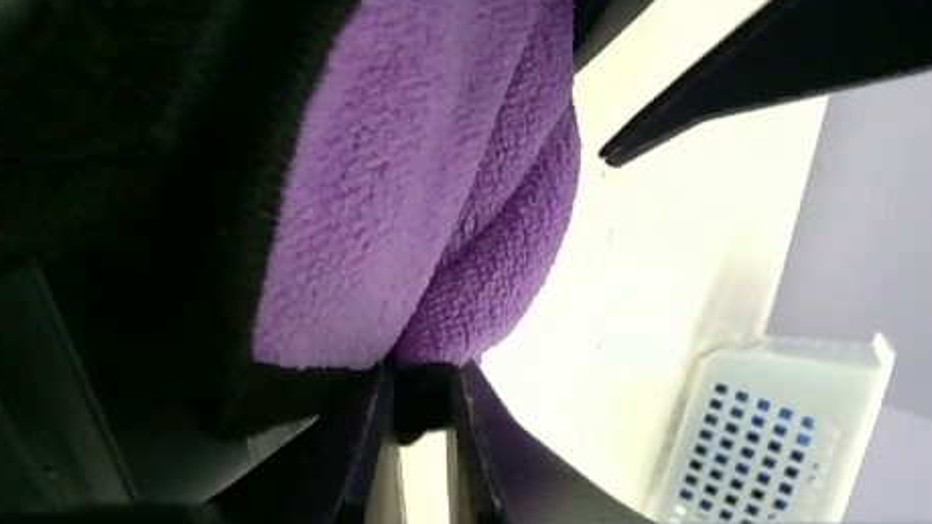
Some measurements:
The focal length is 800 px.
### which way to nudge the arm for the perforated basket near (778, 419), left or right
right

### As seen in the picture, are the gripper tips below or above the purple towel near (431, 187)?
below

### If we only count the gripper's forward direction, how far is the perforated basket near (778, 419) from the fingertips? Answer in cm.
approximately 16.0 cm

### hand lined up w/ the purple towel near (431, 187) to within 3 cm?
no

